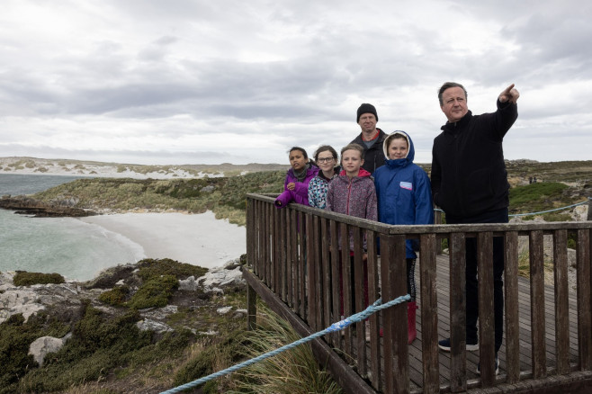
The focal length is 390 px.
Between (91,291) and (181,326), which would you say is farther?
(91,291)

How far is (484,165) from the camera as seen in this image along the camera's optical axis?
2.90 meters

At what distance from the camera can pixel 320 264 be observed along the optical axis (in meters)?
3.43

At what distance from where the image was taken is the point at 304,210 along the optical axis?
12.1 feet

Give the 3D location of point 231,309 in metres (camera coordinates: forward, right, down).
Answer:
(7.99, -1.32, 2.32)

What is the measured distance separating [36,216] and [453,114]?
32.3 m

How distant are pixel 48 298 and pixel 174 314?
8.46 feet

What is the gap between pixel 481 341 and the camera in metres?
2.52

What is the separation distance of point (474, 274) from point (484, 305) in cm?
51

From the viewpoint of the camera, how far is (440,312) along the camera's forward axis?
4055 millimetres

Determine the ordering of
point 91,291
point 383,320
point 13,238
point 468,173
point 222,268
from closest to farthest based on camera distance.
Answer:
point 383,320 < point 468,173 < point 91,291 < point 222,268 < point 13,238

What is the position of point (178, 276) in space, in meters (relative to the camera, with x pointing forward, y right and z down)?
(10.36, -3.12, 2.12)

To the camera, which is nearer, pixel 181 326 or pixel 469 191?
pixel 469 191

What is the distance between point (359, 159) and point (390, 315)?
1.58 m

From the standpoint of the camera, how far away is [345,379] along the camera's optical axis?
2910mm

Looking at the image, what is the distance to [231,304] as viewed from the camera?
8.46 m

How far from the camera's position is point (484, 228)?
2455mm

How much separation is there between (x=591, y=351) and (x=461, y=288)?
133 cm

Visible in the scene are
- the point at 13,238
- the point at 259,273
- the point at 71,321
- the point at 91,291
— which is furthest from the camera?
the point at 13,238

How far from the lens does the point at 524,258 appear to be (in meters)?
6.92

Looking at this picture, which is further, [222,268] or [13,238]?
[13,238]

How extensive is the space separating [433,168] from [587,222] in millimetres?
1178

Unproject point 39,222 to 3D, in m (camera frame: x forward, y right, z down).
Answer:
(25.00, -16.49, 1.65)
